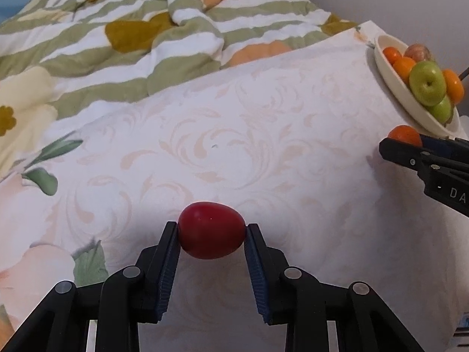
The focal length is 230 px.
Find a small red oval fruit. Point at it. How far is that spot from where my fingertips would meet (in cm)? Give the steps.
Where the fingertips would meet: pixel (213, 230), depth ~ 13.1 cm
Small red oval fruit: pixel (211, 229), depth ~ 10.2 cm
Forward = object depth - fingertip depth = 10.2 - 13.1 = -2.9 cm
Right of the fingertips ~ -0.1 cm
Down from the fingertips ~ -0.8 cm
Total distance = sqrt(forward**2 + right**2 + down**2) = sqrt((-2.9)**2 + (-0.1)**2 + (-0.8)**2) = 3.0 cm
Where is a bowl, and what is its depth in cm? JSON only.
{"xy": [403, 95], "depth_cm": 20.3}
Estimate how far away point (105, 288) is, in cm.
6.3
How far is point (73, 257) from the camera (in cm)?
12.5
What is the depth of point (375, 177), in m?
0.175
